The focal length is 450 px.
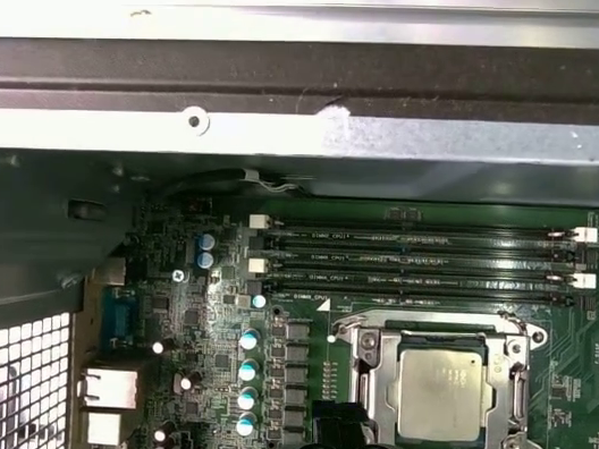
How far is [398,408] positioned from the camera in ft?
0.68

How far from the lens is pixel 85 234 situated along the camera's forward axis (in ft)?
0.50

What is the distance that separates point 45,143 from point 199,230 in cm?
14.9

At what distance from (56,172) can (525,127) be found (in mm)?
118

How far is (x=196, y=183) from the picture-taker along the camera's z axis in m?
0.17

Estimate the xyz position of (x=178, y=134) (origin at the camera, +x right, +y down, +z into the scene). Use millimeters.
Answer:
(-20, -15, 75)

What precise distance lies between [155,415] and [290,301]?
89 millimetres

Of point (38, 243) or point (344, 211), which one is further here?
point (344, 211)

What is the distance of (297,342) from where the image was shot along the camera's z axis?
218mm

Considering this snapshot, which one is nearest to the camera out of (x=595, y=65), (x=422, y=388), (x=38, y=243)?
(x=595, y=65)

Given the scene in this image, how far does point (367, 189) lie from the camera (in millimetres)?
204

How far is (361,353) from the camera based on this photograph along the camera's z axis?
8.36 inches

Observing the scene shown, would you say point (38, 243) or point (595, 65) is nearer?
point (595, 65)

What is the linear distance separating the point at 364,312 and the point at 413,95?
0.521 feet

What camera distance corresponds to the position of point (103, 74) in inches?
2.94

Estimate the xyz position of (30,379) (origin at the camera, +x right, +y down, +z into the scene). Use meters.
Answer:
(-0.099, 0.057, 0.163)

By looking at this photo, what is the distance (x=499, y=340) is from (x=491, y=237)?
49 mm

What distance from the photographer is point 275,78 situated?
0.07 metres

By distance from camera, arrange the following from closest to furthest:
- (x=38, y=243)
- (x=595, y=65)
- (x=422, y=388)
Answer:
(x=595, y=65), (x=38, y=243), (x=422, y=388)

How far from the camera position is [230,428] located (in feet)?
0.72

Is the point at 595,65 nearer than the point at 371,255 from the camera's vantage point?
Yes

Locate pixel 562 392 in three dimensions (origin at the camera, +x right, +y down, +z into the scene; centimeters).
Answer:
(12.6, 8.1, 21.1)

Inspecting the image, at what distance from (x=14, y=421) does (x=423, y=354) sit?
0.549 feet
